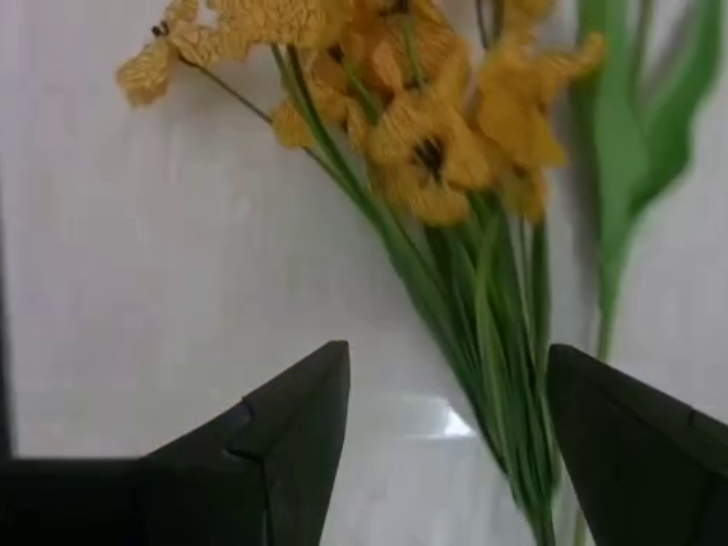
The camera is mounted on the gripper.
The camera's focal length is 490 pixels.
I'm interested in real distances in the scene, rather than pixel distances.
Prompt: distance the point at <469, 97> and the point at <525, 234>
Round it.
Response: 5 cm

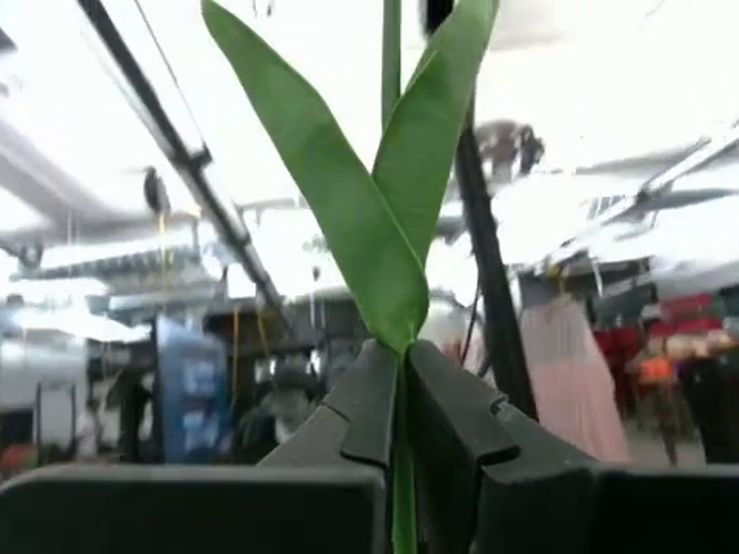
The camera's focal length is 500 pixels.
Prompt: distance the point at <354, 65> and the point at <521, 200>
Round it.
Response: 228 cm

